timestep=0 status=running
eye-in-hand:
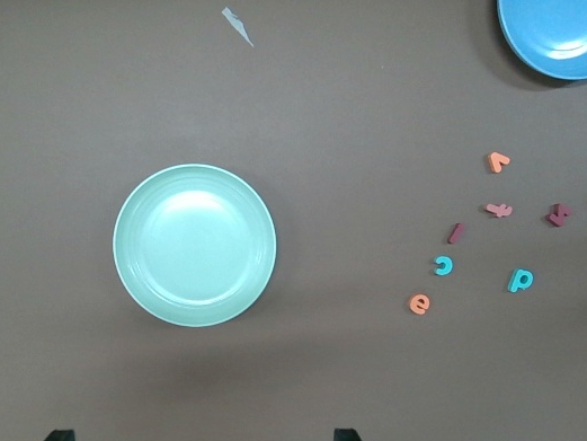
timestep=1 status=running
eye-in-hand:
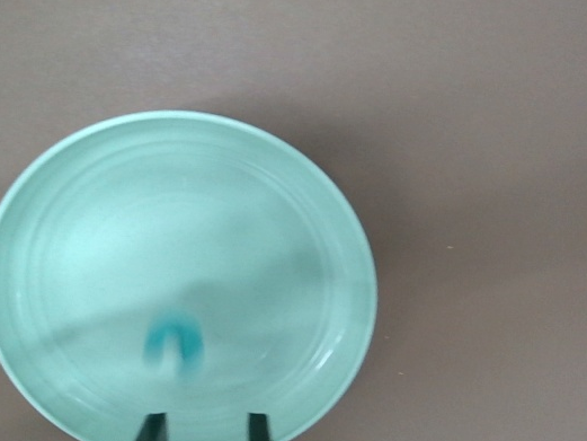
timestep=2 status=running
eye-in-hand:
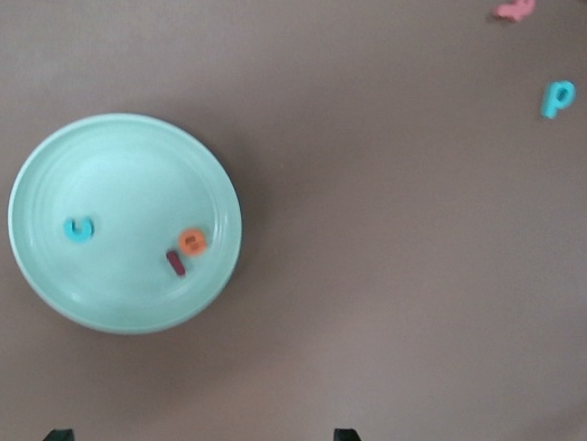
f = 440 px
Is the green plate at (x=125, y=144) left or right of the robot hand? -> left
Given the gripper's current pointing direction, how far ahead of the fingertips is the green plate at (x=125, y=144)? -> approx. 21.3 cm
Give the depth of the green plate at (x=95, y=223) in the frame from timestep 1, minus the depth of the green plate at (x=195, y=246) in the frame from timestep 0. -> -32.8 cm
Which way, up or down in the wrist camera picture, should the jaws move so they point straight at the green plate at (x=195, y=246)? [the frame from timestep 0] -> up
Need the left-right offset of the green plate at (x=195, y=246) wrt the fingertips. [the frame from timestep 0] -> left 3.8 cm
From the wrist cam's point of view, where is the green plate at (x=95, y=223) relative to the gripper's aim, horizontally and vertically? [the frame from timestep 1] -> left 5.9 cm, then up 8.2 cm
